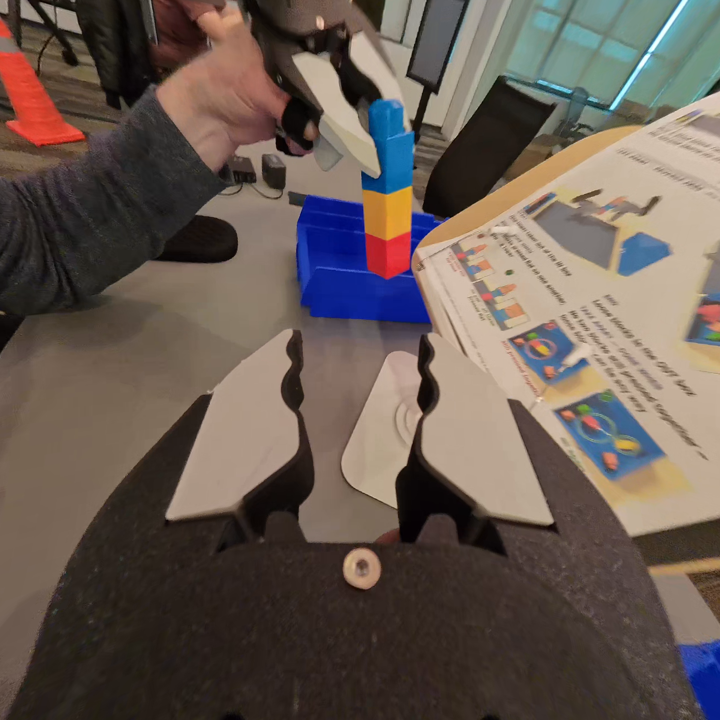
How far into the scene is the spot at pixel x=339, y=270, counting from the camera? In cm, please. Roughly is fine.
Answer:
41 cm
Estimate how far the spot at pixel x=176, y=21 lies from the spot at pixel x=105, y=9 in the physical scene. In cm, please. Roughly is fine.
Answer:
30 cm
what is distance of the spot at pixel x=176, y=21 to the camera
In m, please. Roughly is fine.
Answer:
1.41 m
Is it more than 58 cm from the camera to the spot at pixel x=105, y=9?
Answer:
Yep
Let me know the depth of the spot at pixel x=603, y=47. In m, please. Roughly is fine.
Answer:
4.00 m
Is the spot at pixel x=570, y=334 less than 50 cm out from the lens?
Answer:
Yep
